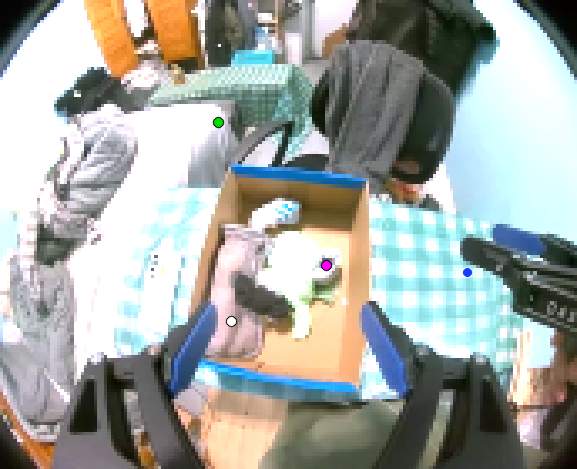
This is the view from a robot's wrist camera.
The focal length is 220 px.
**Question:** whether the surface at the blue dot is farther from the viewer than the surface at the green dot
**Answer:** No

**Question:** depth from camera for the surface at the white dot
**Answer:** About 29.8cm

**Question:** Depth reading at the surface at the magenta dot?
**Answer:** About 34.9cm

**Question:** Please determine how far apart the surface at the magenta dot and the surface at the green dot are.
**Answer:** About 106.4cm

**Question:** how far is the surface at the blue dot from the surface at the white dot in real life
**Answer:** About 49.6cm

